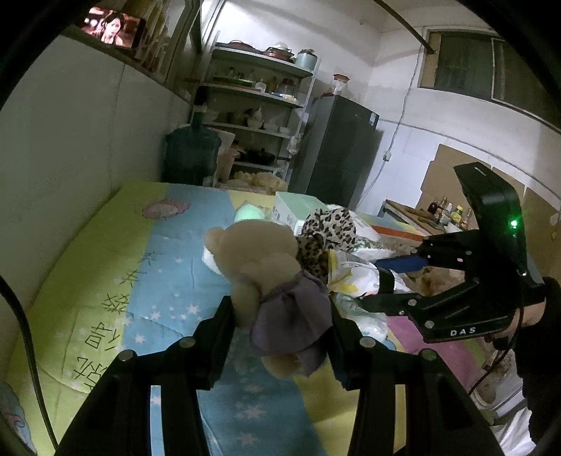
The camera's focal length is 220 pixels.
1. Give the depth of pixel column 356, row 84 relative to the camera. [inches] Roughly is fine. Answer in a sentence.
The z-distance from the camera to pixel column 356, row 84 is 79 inches.
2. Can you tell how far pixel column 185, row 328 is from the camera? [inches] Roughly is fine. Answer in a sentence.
Pixel column 185, row 328 has a depth from the camera of 6 inches.
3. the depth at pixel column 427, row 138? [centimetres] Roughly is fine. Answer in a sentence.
Relative to the camera, pixel column 427, row 138 sits at a depth of 144 centimetres.
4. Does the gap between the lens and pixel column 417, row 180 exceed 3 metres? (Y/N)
N
